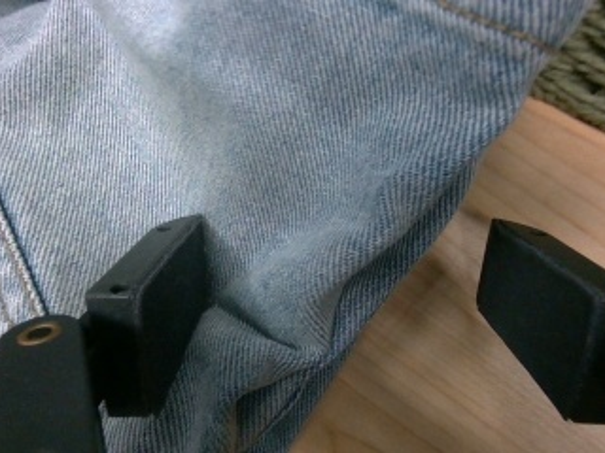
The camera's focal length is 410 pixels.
From where the picture was taken, the denim at (x=263, y=142) is about 0.086 metres away.
In the real scene, the denim at (x=263, y=142) and point (x=594, y=167) are separated by 0.100 metres, point to point.
The z-distance from the camera to point (x=146, y=176) is 0.106 metres.
Ranking point (x=125, y=389) and point (x=594, y=167) by depth, the farther comes out as point (x=594, y=167).
